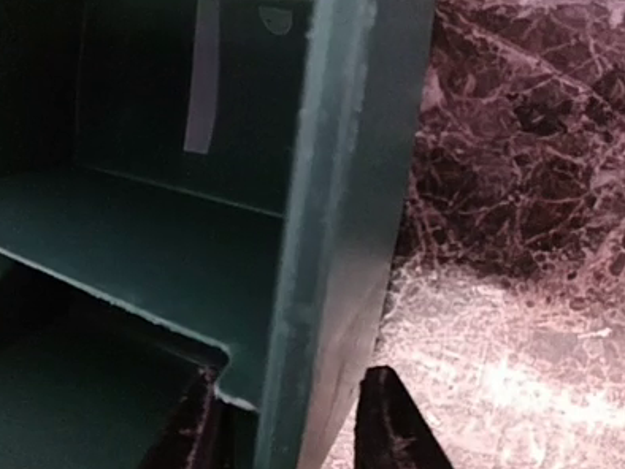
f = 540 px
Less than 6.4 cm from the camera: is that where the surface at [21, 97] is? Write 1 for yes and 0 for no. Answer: 0
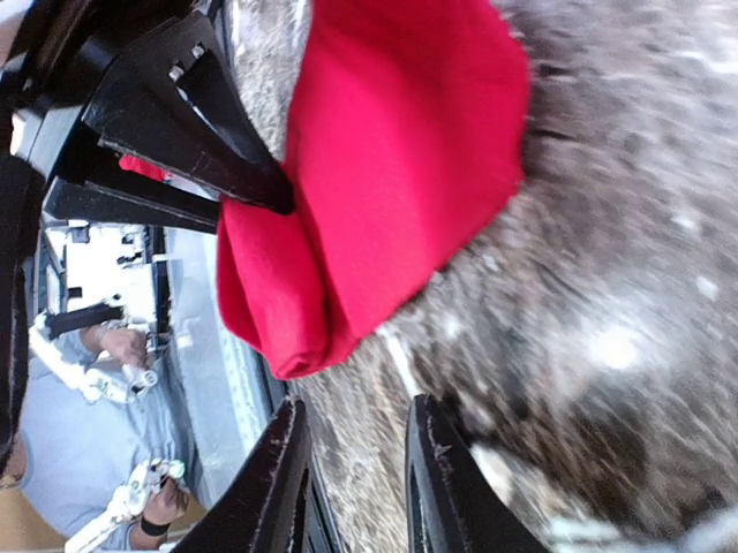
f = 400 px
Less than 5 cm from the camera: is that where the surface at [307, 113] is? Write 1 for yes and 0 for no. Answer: 0
